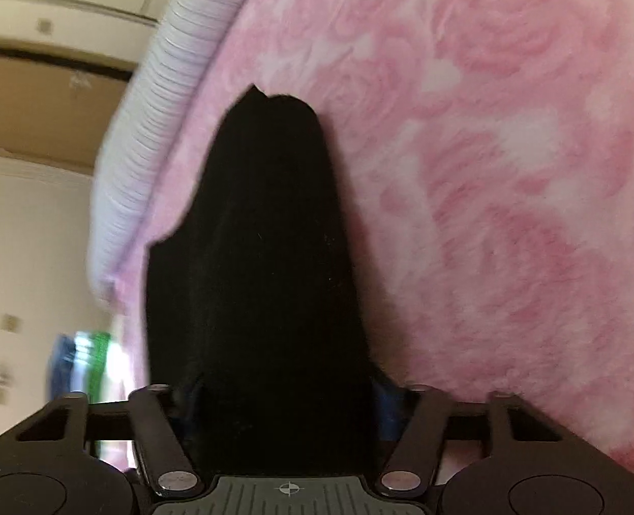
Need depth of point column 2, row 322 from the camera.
In camera coordinates, point column 2, row 322 has a depth of 1391 millimeters.

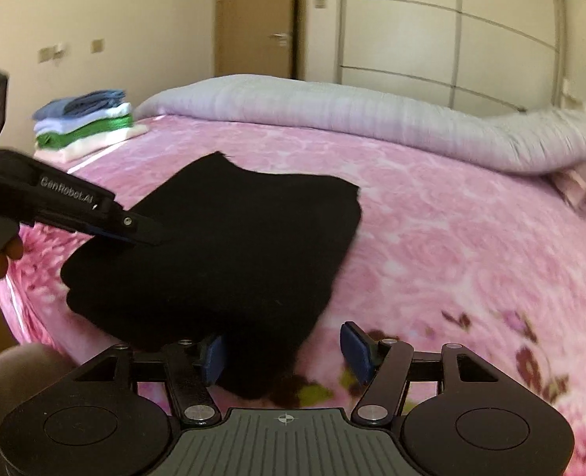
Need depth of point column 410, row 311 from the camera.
In camera coordinates, point column 410, row 311 has a depth of 228 millimeters.

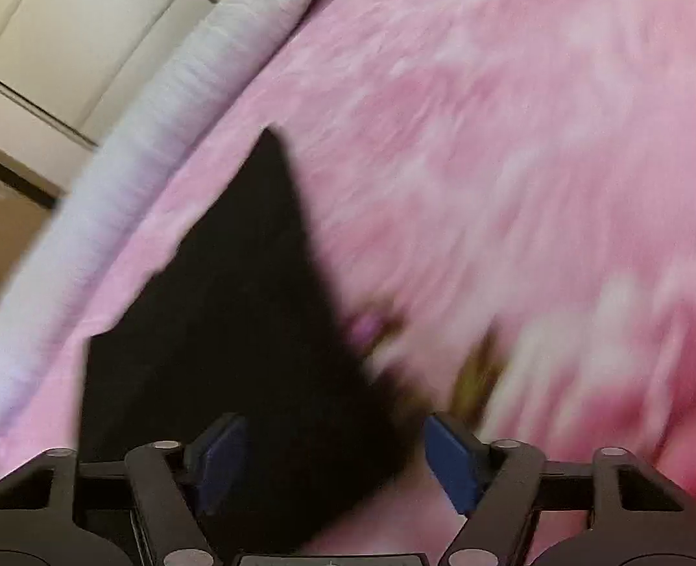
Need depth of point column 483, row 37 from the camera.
In camera coordinates, point column 483, row 37 has a depth of 312 millimeters.

